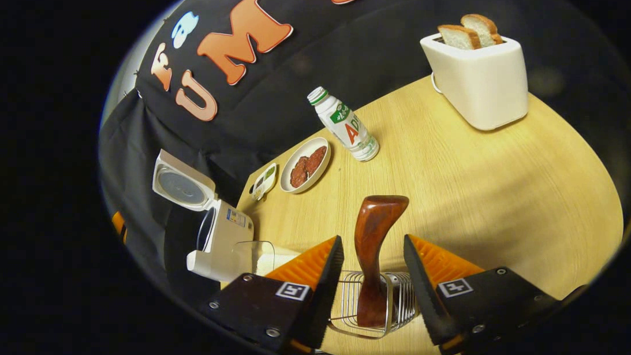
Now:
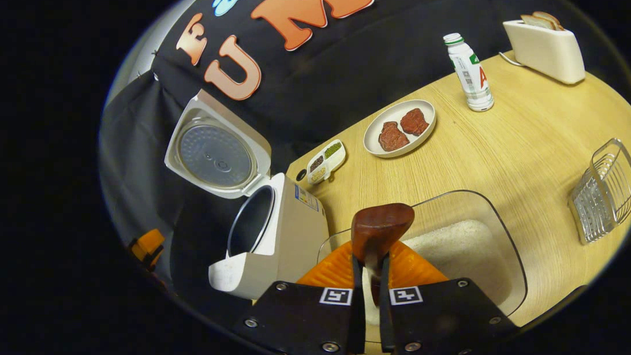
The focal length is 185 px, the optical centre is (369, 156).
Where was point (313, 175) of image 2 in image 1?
[255, 193]
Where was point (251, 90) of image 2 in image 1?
[212, 114]
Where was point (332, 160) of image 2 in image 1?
[267, 183]
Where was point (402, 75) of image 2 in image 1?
hidden
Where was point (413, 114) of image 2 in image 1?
[317, 153]
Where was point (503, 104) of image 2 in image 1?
[385, 154]
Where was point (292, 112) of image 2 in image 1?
[245, 133]
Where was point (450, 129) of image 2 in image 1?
[333, 176]
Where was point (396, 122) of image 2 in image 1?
[307, 158]
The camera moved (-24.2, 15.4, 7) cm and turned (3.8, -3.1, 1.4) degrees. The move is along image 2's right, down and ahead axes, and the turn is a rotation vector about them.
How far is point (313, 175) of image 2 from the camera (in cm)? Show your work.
In image 1: (255, 193)
Lens distortion: too large to triangulate
Depth by eye ≈ 57.9 cm
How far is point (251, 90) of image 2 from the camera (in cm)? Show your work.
In image 1: (212, 114)
Lens distortion: too large to triangulate
Depth by eye ≈ 65.5 cm
